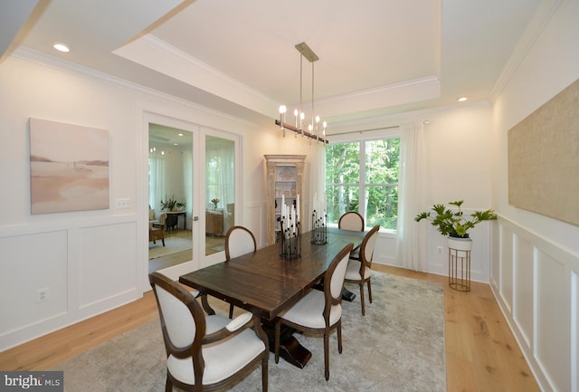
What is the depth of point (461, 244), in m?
3.189
